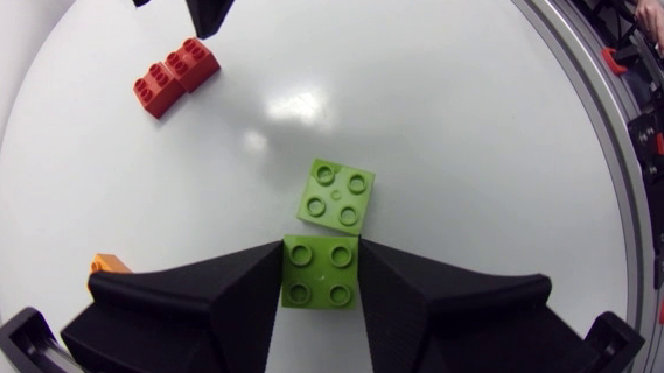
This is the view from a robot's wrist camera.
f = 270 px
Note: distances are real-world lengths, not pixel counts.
What's the length of the vector from pixel (287, 30) to pixel (474, 50)? approx 14.9 centimeters
What depth would a depth sensor at the camera report for pixel (250, 49)? The depth is 17.4 centimeters.
From where this photo was taken, how far away is pixel (286, 26)? That's 17.9 centimeters.
